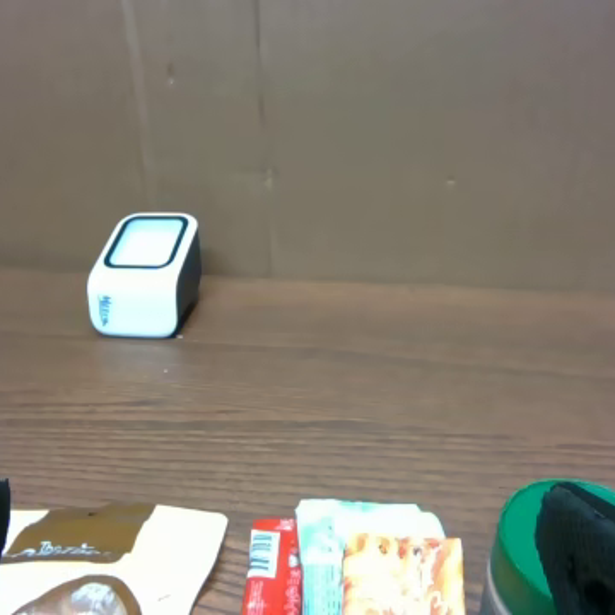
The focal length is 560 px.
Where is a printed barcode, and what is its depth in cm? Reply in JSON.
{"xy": [263, 538], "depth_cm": 30.5}
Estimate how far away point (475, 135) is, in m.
0.538
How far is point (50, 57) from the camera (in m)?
0.607
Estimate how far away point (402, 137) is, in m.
0.555
